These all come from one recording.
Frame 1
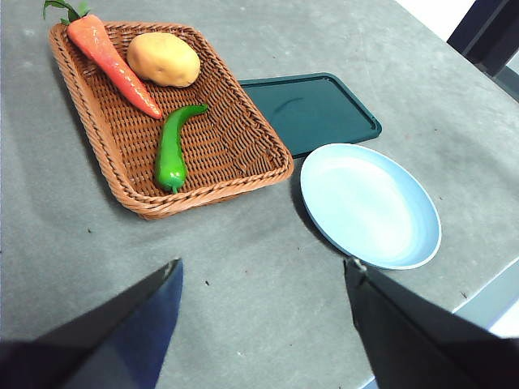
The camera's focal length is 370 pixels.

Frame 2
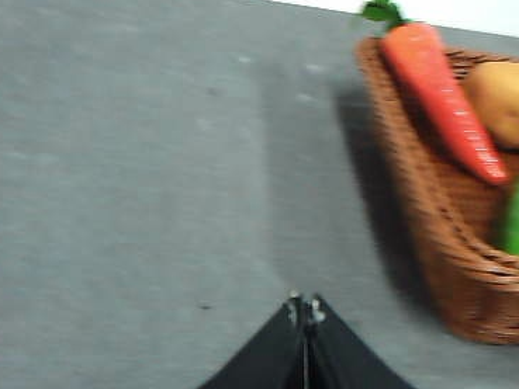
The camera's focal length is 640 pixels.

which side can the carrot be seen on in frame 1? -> Left
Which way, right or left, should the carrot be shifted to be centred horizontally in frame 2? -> Left
